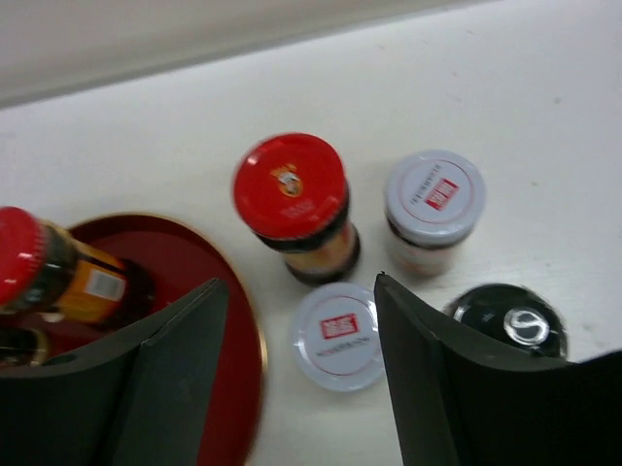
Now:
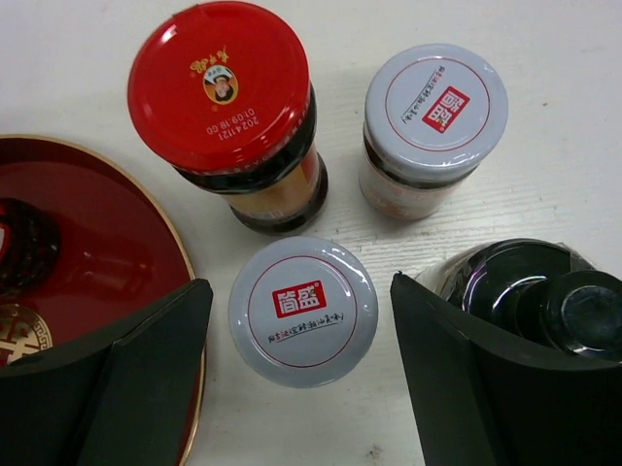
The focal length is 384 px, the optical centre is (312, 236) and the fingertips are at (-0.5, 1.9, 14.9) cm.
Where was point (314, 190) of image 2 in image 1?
[350, 252]
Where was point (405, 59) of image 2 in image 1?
[412, 161]
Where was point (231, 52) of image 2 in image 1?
[297, 165]
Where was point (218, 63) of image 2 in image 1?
[289, 171]
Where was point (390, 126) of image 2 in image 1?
[402, 207]
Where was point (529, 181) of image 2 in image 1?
[525, 244]
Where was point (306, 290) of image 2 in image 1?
[344, 320]
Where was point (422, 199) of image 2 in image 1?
[432, 258]
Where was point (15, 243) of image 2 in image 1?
[129, 291]
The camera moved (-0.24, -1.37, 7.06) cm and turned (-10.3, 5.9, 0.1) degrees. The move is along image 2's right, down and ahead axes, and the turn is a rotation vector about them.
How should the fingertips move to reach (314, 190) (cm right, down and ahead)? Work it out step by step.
Match in image 1: (350, 252)
Lens distortion: small
Corrected for the turn = (350, 252) rotated by (10.3, -5.9, -0.1) degrees = (310, 183)
Disparity in y = 183 − 190 = -7 px, too small to triangulate
Depth by eye ≈ 21.7 cm
Right of the camera = (x − centre x) × depth / focal length = (314 − 312) × 21.7 / 384 = 0.1 cm
Down from the camera = (y − centre y) × depth / focal length = (190 − 236) × 21.7 / 384 = -2.6 cm
Offset = (right, down, depth) − fingertips = (0.1, -2.6, 21.7) − (-0.5, 1.9, 14.9) = (0.6, -4.5, 6.8) cm
Between the fingers? no
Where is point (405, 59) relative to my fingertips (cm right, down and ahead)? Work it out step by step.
Match in image 1: (412, 161)
Lens distortion: small
Corrected for the turn = (412, 161) rotated by (10.3, -5.9, -0.1) degrees = (375, 88)
Disparity in x = 375 − 405 = -30 px
Pixels from centre = 375 − 312 = 63 px
Depth = (focal length × move right − pixels from centre × move ahead) / disparity = (384 × (-0.24) − 63 × 7.06) / (-30) = (-92.16 − 444.78) / (-30) = -536.94 / (-30) = 17.9 cm
Right of the camera = (x − centre x) × depth / focal length = (405 − 312) × 17.9 / 384 = 4.3 cm
Down from the camera = (y − centre y) × depth / focal length = (59 − 236) × 17.9 / 384 = -8.3 cm
Offset = (right, down, depth) − fingertips = (4.3, -8.3, 17.9) − (-0.5, 1.9, 14.9) = (4.8, -10.2, 3.0) cm
Between the fingers? no
